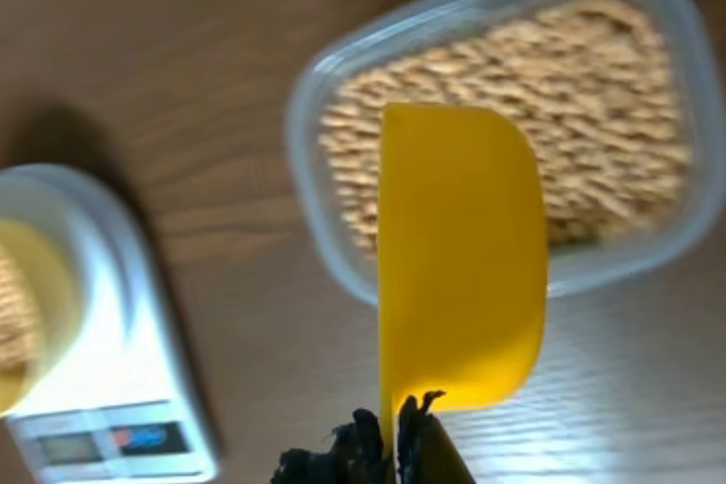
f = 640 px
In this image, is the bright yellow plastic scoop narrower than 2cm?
nope
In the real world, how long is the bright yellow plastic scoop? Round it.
approximately 6cm
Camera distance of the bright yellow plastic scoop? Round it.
approximately 11cm
